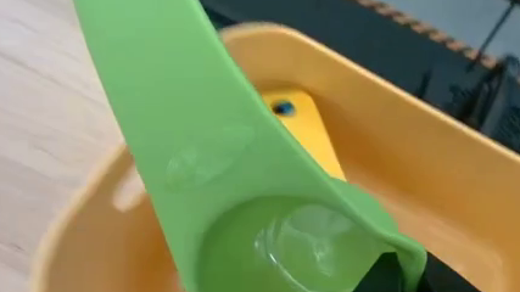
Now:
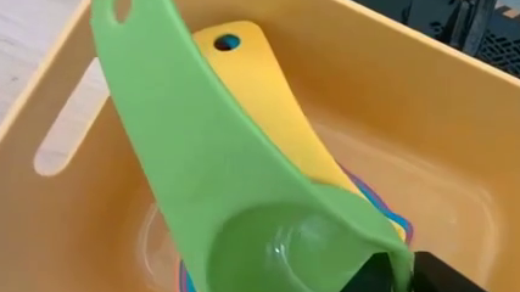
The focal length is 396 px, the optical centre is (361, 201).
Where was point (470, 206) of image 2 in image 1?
[480, 266]
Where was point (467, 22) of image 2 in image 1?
[488, 101]
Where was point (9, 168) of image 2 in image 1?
[97, 203]
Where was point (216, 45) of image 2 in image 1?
[274, 111]
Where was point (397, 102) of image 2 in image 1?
[423, 170]
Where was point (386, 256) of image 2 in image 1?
on the gripper
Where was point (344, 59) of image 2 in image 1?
[381, 130]
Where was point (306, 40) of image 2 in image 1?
[350, 113]
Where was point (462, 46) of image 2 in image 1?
[482, 125]
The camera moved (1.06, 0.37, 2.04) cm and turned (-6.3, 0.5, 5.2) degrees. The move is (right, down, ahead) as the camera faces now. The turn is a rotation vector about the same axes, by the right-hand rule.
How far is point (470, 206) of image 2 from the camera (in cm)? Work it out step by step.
In image 1: (480, 266)
Lens distortion: small
Without the rotation = (480, 266) rotated by (6.3, -0.5, -5.2) degrees = (478, 211)
Parallax in x = 478 - 470 = 8 px, too small to triangulate
Estimated depth: about 20.8 cm
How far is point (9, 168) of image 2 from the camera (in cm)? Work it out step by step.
In image 1: (97, 203)
Lens distortion: too large to triangulate
Estimated depth: about 11.7 cm
